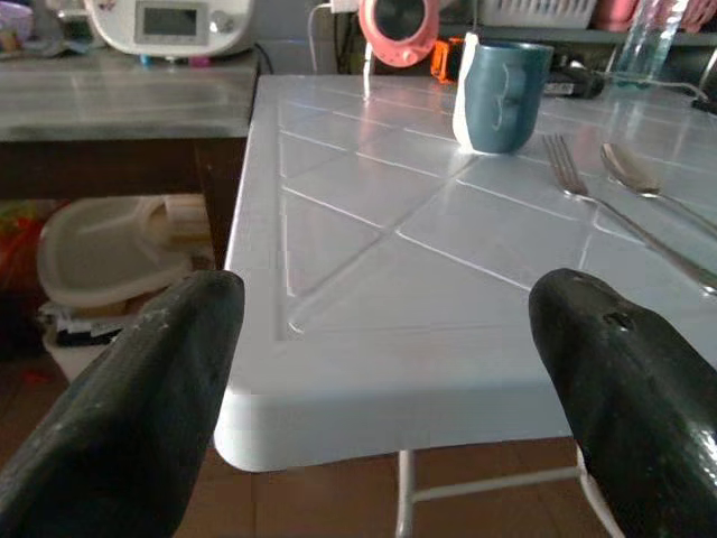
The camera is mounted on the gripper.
The spot at x=617, y=376 lies at roughly 7.1 cm from the camera.
The depth of the spot at x=159, y=237 is 109.9 cm.
Of the spot at x=678, y=307 and the spot at x=312, y=118, the one sitting further away is the spot at x=312, y=118.
Comparing the spot at x=407, y=242 with the spot at x=128, y=362, the nearer to the camera is the spot at x=128, y=362.
The vector from the spot at x=459, y=18 to the spot at x=312, y=118 has a length of 45.9 cm.
The spot at x=459, y=18 sits 82.0 cm from the camera.
